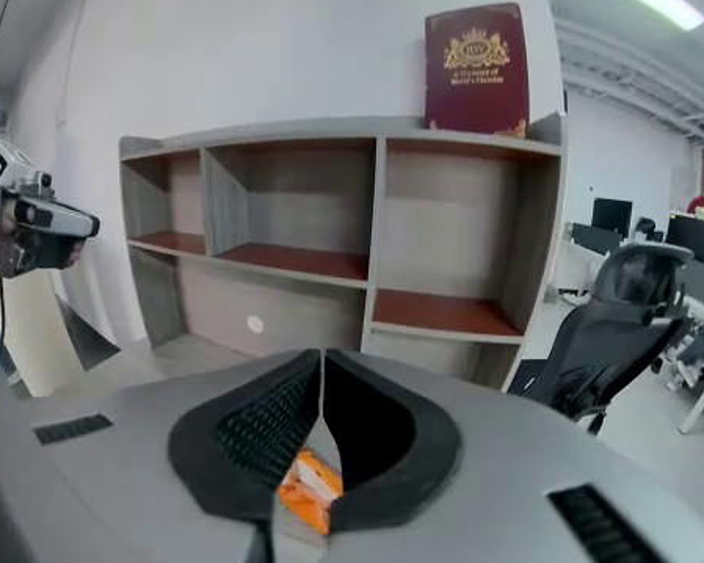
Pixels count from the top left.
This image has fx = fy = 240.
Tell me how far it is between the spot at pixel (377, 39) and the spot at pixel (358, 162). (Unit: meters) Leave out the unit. 0.249
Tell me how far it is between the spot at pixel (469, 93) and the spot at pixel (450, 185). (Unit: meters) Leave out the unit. 0.163
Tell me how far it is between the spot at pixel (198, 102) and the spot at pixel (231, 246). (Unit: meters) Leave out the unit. 0.387
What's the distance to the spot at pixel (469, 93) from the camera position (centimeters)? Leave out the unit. 26.6
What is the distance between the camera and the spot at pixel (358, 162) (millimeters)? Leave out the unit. 413
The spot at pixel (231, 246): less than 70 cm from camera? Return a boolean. true
